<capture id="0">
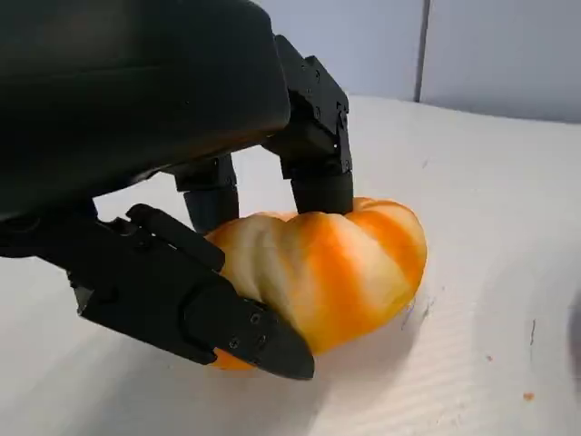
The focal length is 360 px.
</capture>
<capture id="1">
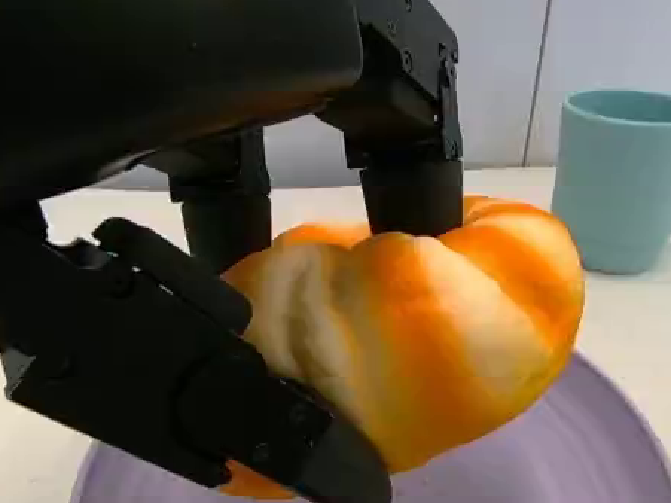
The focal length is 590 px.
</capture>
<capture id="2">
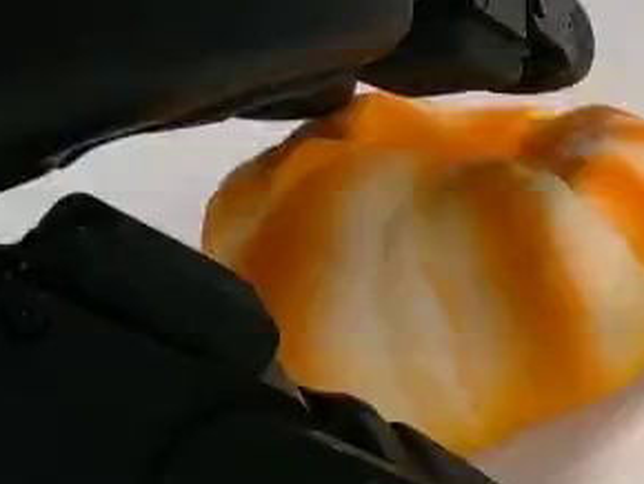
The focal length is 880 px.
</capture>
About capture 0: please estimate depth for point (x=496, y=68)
377 mm
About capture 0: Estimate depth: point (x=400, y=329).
177 mm
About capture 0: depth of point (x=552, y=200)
263 mm
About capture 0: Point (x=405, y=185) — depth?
292 mm
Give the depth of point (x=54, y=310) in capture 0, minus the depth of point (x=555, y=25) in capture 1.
-228 mm
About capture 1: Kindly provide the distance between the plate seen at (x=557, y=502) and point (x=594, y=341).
118 mm
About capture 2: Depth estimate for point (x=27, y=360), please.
83 mm
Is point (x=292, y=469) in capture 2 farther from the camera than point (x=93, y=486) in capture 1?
No
